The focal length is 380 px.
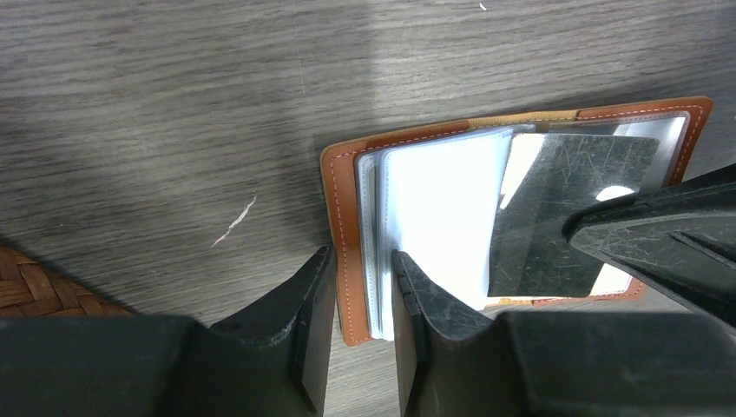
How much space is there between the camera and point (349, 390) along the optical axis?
207mm

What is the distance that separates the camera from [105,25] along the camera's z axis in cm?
9.8

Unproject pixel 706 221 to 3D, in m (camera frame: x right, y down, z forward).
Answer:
(0.124, 0.004, 0.136)

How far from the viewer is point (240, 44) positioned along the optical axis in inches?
4.29

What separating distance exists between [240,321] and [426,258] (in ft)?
0.35

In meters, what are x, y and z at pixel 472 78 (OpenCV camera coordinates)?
(0.037, -0.047, 0.134)

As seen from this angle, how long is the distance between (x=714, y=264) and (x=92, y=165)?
224 mm

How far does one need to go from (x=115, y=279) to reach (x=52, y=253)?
0.02 metres

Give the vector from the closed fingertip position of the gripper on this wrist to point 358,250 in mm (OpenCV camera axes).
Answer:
(-1, -1, 7)

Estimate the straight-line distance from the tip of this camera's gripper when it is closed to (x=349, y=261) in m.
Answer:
0.01

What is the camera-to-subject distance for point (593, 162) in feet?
0.50

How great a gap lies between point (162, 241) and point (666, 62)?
0.21 m

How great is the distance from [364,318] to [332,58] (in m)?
0.12

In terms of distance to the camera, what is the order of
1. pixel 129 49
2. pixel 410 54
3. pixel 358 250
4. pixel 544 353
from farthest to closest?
1. pixel 358 250
2. pixel 410 54
3. pixel 129 49
4. pixel 544 353

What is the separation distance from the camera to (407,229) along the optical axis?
0.16 m

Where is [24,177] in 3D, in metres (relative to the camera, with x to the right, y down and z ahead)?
(-0.103, -0.009, 0.111)

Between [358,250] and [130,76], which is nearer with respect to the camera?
[130,76]

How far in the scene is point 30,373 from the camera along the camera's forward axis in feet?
0.10

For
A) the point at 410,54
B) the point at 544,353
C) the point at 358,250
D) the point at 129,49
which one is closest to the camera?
the point at 544,353

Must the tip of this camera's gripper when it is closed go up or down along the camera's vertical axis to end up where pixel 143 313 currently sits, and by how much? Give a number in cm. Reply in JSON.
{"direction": "down", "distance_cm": 2.2}

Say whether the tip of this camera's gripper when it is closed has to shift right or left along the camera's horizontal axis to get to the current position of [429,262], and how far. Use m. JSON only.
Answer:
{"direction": "right", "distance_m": 0.031}

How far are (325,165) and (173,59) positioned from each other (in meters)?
0.06

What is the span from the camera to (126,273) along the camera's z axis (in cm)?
13.6

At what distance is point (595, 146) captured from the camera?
14.9cm

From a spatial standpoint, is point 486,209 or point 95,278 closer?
point 95,278

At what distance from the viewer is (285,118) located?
0.12 meters
